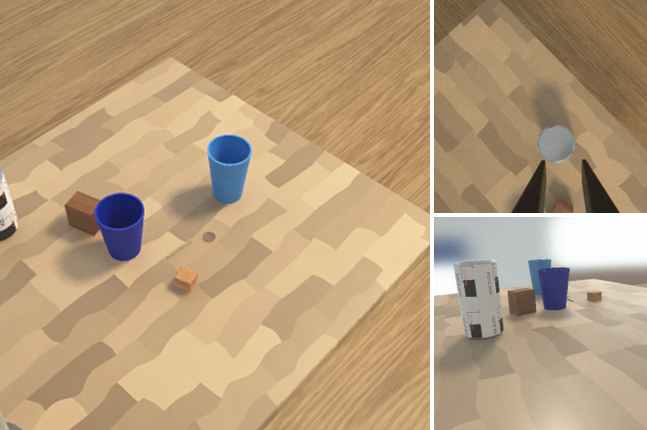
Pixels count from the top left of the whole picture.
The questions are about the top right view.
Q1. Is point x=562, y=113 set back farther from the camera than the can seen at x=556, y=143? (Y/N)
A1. Y

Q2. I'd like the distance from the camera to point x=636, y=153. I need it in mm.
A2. Maybe 530 millimeters.

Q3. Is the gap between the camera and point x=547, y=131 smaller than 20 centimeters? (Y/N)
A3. N

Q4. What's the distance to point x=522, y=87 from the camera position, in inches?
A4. 22.9 inches or so.

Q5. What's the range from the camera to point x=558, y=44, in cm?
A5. That's 147.1 centimeters.

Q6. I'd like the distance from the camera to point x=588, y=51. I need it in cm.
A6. That's 144.3 centimeters.

